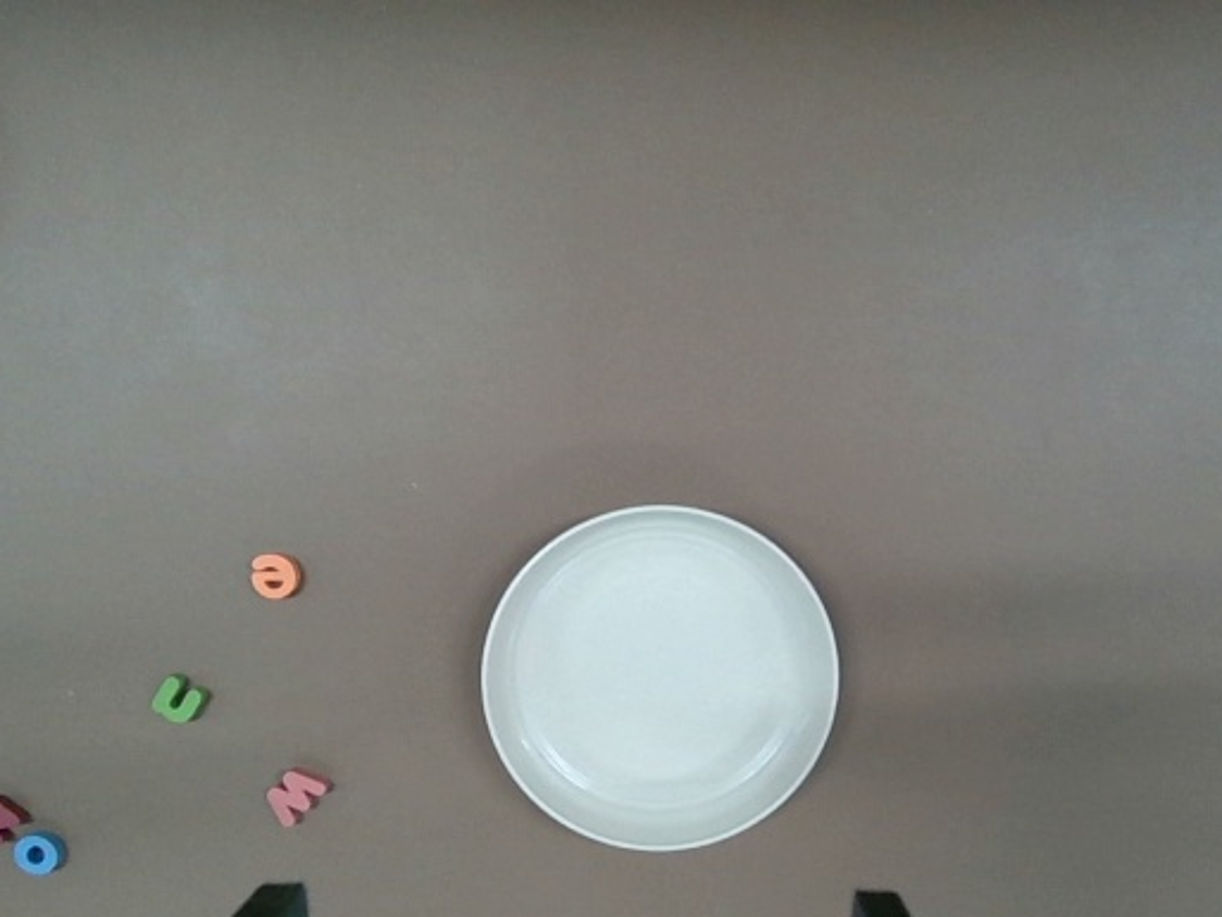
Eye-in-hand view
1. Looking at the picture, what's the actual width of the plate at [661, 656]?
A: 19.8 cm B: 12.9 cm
A
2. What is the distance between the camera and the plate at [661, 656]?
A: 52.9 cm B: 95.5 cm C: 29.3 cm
A
